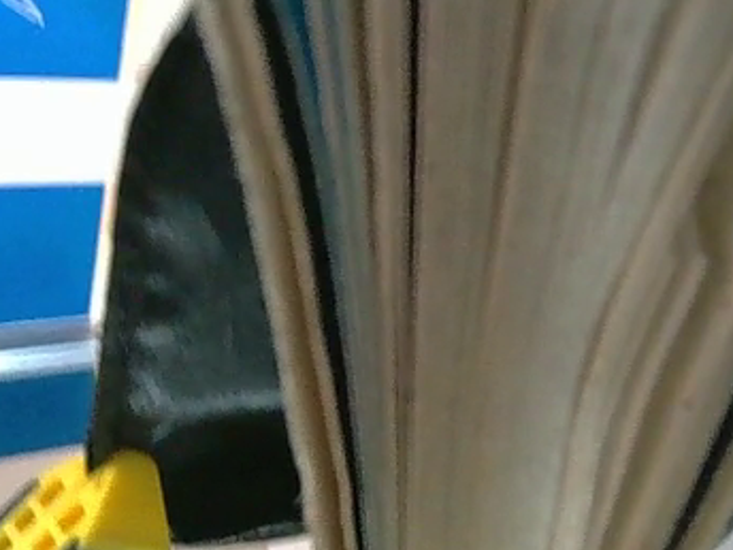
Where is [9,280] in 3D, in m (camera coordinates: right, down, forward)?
(-0.366, 0.007, 0.895)

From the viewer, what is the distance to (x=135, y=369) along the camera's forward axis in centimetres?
26.1

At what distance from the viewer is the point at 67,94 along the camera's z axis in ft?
2.332

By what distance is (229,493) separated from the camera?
31.0 centimetres

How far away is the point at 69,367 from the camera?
0.990m

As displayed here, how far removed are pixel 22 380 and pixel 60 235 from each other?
0.213 metres

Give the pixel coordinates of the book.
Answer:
[548,235]

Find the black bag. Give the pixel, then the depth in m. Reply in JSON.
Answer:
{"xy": [186, 363], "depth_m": 0.261}

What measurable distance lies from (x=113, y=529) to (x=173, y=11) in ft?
1.602

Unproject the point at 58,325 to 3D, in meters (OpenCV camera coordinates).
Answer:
(-0.352, 0.059, 0.990)

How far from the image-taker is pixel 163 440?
294mm

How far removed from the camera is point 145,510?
290 millimetres

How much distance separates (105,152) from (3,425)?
0.355 m

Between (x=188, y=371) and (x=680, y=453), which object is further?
(x=188, y=371)

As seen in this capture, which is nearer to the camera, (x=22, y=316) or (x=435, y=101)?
(x=435, y=101)

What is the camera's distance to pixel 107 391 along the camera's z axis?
0.270 m

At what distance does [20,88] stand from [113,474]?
49.2 cm

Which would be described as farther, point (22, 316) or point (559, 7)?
point (22, 316)

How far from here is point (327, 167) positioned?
2.08 inches
